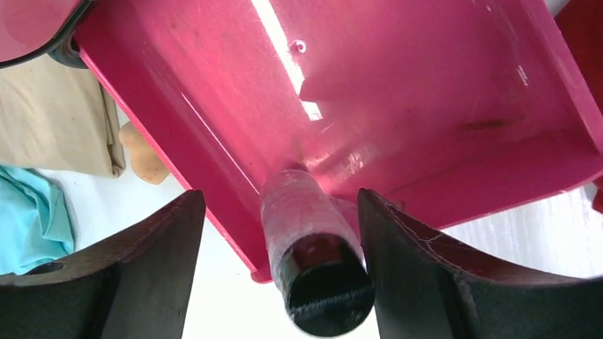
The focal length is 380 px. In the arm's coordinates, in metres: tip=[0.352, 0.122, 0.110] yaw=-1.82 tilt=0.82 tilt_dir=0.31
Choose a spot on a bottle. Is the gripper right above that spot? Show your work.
Bottle: at (318, 274)
Spot straight below the gripper: (332, 165)
Error right in the image ≈ 0.031 m (measured in the arm's xy plane; from this camera angle, the point appears left of the landing spot)
Error up in the image ≈ -0.009 m
Image right, in the arm's axes = (cos(yaw), sin(yaw)) = (cos(-1.82), sin(-1.82)) = (-0.247, -0.969)
Image up, in the arm's axes = (-sin(yaw), cos(yaw)) = (0.969, -0.247)
Move = error right × image right + error up × image up = 0.031 × (-0.247, -0.969) + (-0.009) × (0.969, -0.247) = (-0.016, -0.028) m
New position = tip + move = (0.352, 0.122) + (-0.016, -0.028) = (0.336, 0.094) m
Distance to move = √((-0.016)² + (-0.028)²) = 0.032 m
Lined up (within 0.02 m)? 0.032 ≥ 0.02, so no
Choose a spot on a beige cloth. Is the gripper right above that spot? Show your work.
Beige cloth: at (40, 108)
Spot straight below the gripper: (332, 165)
Error right in the image ≈ -0.310 m
Error up in the image ≈ 0.012 m
Image right, in the arm's axes = (cos(yaw), sin(yaw)) = (cos(-1.82), sin(-1.82)) = (-0.247, -0.969)
Image up, in the arm's axes = (-sin(yaw), cos(yaw)) = (0.969, -0.247)
Move = error right × image right + error up × image up = -0.310 × (-0.247, -0.969) + 0.012 × (0.969, -0.247) = (0.088, 0.297) m
New position = tip + move = (0.352, 0.122) + (0.088, 0.297) = (0.440, 0.419) m
Distance to move = √(0.088² + 0.297²) = 0.310 m
Lined up (within 0.02 m)? 0.310 ≥ 0.02, so no
